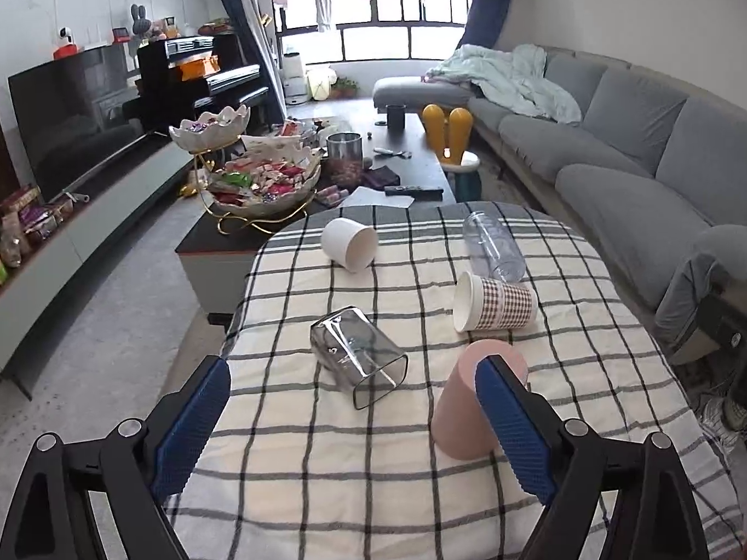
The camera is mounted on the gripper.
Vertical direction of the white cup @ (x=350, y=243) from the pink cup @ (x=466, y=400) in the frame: up
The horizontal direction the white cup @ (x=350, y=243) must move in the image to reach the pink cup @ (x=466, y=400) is right.
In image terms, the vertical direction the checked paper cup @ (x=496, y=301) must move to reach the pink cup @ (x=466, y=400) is down.
